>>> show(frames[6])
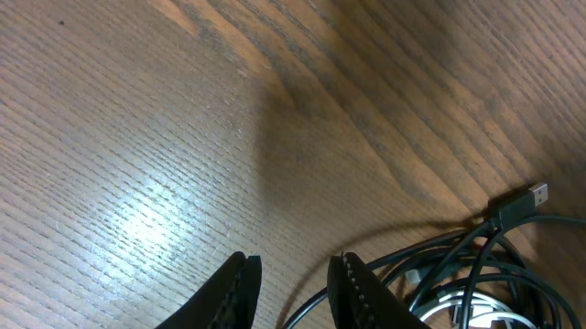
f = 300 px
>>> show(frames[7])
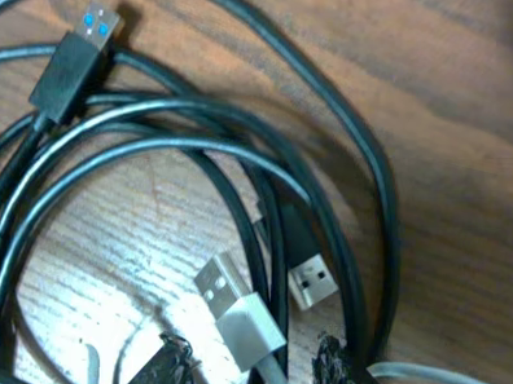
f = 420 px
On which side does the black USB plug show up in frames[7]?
left

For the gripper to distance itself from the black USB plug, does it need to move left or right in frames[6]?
left

